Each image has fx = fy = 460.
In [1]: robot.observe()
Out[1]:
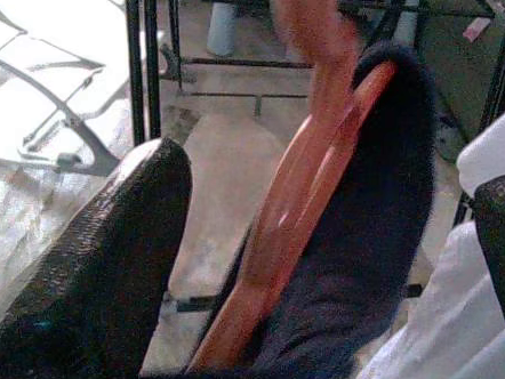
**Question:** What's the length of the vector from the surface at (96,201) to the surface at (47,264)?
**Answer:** Straight line: 1.4 centimeters.

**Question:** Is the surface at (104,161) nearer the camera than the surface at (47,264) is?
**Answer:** no

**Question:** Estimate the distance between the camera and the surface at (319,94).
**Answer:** That's 10.8 centimeters.

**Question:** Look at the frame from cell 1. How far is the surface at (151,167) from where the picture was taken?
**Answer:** Estimated at 8.9 centimeters.

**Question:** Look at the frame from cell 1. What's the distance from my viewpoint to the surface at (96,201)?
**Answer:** I'd say 7.6 centimeters.

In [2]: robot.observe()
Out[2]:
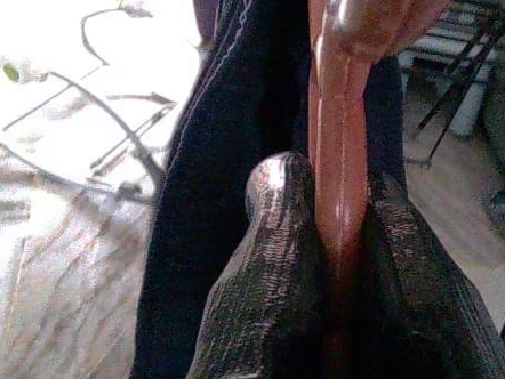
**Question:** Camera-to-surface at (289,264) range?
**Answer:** 6.2 centimeters, roughly.

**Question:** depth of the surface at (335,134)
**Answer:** I'd estimate 7.2 centimeters.

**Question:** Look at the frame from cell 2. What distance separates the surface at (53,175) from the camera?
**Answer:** 114.8 centimeters.

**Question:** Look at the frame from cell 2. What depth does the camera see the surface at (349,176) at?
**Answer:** Maybe 7.2 centimeters.

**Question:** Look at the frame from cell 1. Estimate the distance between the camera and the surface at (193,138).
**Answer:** Roughly 118.9 centimeters.

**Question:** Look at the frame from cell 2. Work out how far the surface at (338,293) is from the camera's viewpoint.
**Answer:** The camera is 6.9 centimeters from the surface at (338,293).

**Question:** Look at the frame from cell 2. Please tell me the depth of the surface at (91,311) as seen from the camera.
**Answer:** 91.7 centimeters or so.

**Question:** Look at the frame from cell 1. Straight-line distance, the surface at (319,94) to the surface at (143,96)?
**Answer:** Straight line: 63.5 centimeters.

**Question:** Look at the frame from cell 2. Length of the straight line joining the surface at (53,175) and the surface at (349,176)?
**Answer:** Close to 118.2 centimeters.

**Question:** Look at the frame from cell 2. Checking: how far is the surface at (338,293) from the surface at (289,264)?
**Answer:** ~1.1 centimeters

